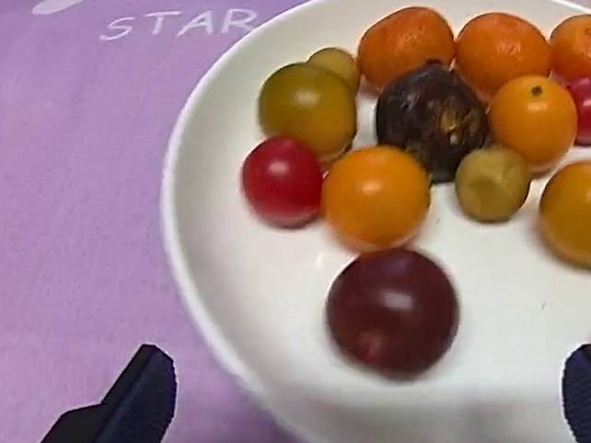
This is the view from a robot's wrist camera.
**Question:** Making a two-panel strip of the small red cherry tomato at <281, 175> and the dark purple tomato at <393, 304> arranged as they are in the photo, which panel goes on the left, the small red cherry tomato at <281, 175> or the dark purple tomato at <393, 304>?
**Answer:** the small red cherry tomato

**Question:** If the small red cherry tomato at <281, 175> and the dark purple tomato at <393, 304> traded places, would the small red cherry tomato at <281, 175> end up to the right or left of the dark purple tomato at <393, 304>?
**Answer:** right

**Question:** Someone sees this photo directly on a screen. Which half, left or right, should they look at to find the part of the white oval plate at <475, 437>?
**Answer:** right

